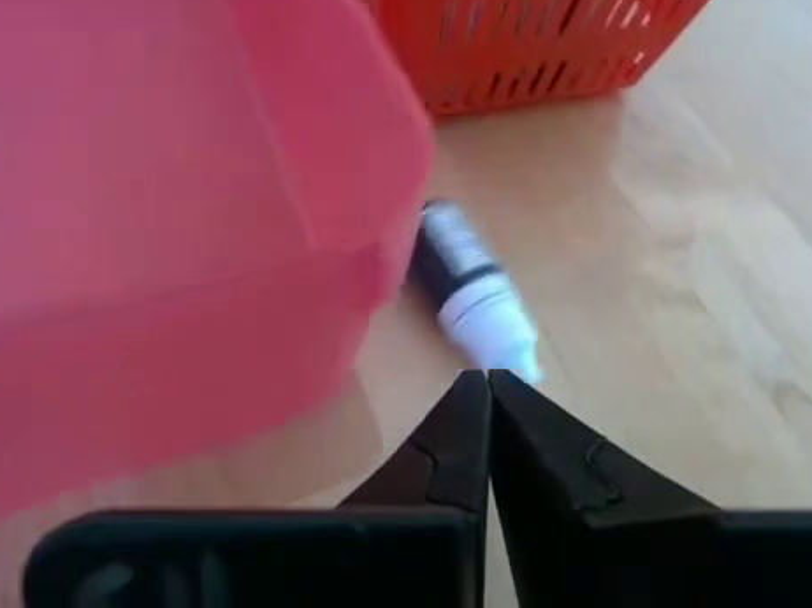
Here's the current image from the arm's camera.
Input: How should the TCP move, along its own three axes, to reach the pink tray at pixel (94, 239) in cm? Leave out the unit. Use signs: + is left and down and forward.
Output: 9.4, -1.9, 4.1
